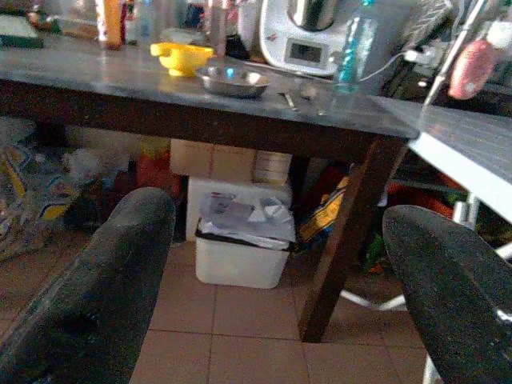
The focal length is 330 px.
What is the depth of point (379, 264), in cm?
118.0
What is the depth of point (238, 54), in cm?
106.5
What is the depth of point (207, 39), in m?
0.992
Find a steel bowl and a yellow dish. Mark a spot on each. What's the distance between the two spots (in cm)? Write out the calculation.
Steel bowl: pixel (248, 86), depth ≈ 57.9 cm
Yellow dish: pixel (182, 59), depth ≈ 65.6 cm
Difference across the image ≈ 15.9 cm
Depth difference = 65.6 − 57.9 = 7.7 cm
Total distance = √(difference across the image² + depth difference²) = √(15.9² + 7.7²) = 17.7 cm
